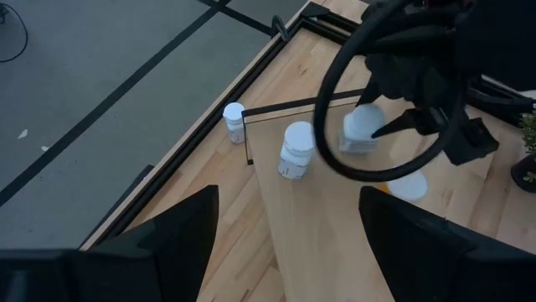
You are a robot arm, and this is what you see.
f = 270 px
In image coordinates where x increases rightward, what sign, negative or positive, does the horizontal displacement from the white cap located at <408, 188> to the white bottle located at <298, 145> have?
Answer:
negative
If the white cap located at <408, 188> gets towed away from the middle of the image, which side goes first, left or right?
Answer:
right
